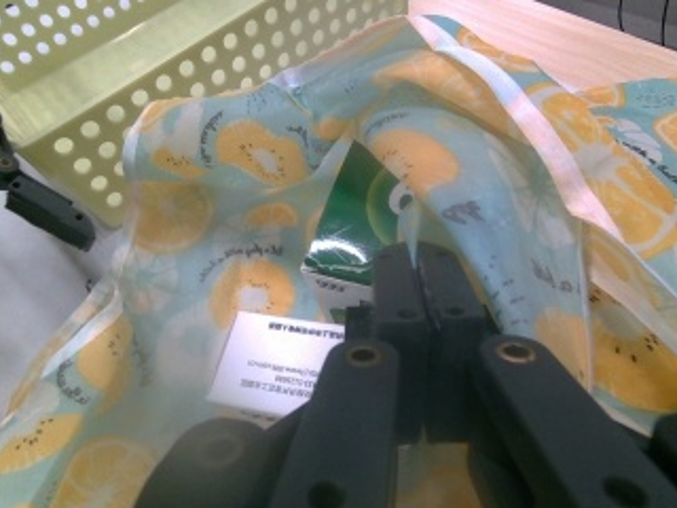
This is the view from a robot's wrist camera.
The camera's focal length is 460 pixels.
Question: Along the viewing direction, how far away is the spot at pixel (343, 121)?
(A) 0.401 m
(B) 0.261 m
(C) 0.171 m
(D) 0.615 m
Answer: (C)

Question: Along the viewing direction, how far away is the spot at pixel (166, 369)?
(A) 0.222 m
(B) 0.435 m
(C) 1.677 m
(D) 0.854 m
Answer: (A)

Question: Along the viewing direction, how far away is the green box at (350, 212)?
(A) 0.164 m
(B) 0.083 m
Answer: (A)

